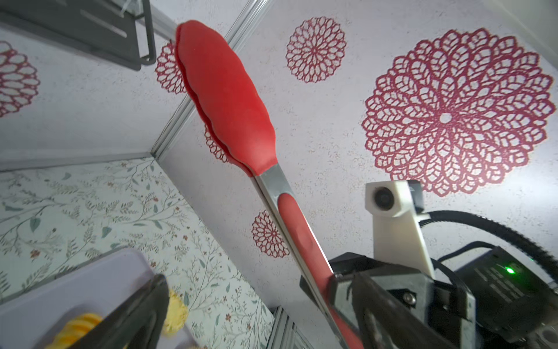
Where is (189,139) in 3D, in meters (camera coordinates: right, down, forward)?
(-0.283, -0.123, 0.762)

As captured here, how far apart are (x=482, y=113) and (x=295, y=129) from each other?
45.2 centimetres

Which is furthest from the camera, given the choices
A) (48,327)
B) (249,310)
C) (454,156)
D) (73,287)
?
(249,310)

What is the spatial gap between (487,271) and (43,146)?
0.817 m

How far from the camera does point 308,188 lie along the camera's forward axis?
0.634m

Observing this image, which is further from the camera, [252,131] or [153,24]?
[153,24]

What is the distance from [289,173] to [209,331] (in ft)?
1.510

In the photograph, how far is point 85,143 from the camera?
1.830ft

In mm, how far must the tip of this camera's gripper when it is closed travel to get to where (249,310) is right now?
630

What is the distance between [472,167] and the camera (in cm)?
48.9

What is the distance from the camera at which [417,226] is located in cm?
17.5

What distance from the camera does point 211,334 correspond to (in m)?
0.491

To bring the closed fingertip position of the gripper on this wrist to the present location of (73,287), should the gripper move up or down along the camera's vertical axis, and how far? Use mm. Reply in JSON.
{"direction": "down", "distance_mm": 150}

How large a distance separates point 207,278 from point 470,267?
1.895 feet

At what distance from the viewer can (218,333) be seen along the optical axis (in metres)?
0.505

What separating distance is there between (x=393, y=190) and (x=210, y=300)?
1.813 ft

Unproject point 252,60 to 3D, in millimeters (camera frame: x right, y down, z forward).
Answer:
(-31, -342, 632)

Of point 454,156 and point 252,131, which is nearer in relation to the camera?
point 252,131

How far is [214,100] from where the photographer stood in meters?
0.112

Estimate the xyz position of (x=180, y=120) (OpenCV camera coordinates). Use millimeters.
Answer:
(-304, -183, 729)

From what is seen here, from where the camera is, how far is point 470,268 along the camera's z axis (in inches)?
7.38

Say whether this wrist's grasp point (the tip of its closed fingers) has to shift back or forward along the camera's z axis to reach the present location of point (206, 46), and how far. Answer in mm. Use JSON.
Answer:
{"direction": "forward", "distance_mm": 17}

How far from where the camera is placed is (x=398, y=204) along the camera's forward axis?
17.9cm

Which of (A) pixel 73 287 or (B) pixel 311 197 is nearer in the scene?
(A) pixel 73 287

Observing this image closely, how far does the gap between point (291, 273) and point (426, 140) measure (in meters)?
0.562

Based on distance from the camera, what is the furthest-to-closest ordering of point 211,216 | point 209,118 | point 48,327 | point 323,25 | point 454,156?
point 211,216 > point 323,25 > point 454,156 > point 48,327 > point 209,118

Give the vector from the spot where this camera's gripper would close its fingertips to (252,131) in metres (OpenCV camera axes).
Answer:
(-0.006, -0.074, 0.024)
